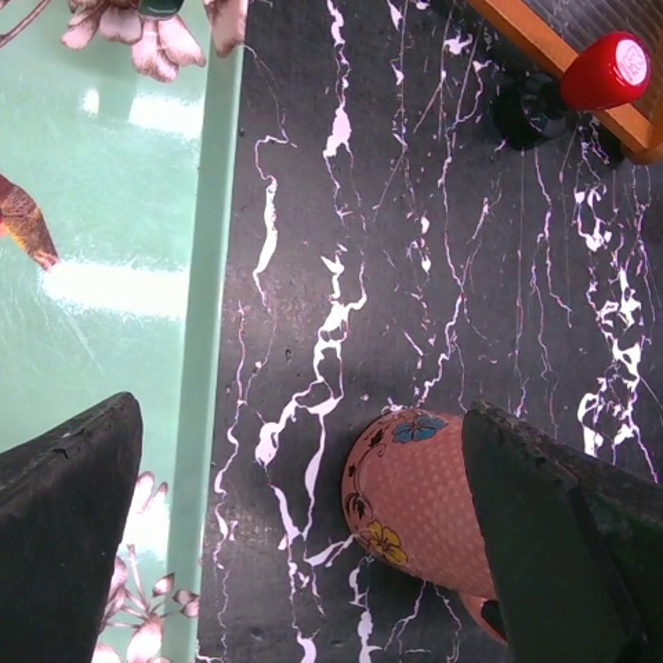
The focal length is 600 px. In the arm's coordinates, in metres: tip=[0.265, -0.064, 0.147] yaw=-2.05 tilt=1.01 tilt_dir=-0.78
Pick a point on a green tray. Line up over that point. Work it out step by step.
Green tray: at (122, 138)
Spot straight below the gripper: (180, 393)
Gap right in the image ≈ -0.028 m
Gap up in the image ≈ 0.110 m
Image right, in the arm's axes = (cos(yaw), sin(yaw)) = (cos(-2.05), sin(-2.05)) = (-0.461, -0.887)
Image up, in the arm's axes = (-sin(yaw), cos(yaw)) = (0.887, -0.461)
Move = gap right × image right + gap up × image up = -0.028 × (-0.461, -0.887) + 0.110 × (0.887, -0.461) = (0.110, -0.026) m
Target = tip + move = (0.265, -0.064) + (0.110, -0.026) = (0.375, -0.090) m
Distance to move = √(0.110² + (-0.026)²) = 0.113 m
Lined up already (within 0.02 m)? 0.113 ≥ 0.02, so no
